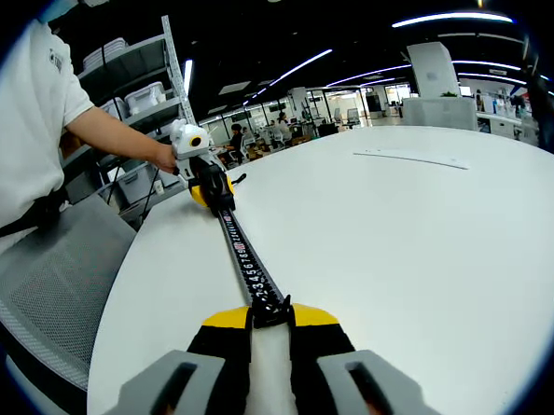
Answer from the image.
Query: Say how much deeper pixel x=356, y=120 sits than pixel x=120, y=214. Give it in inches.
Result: approx. 154.3 in
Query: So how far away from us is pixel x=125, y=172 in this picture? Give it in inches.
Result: approx. 47.7 in
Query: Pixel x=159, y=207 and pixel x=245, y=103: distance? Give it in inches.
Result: approx. 214.5 in
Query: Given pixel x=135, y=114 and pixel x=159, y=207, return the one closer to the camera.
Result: pixel x=159, y=207
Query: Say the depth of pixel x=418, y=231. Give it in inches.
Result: approx. 6.0 in
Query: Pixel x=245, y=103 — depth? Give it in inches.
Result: approx. 201.2 in
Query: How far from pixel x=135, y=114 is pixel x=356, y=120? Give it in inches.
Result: approx. 217.0 in
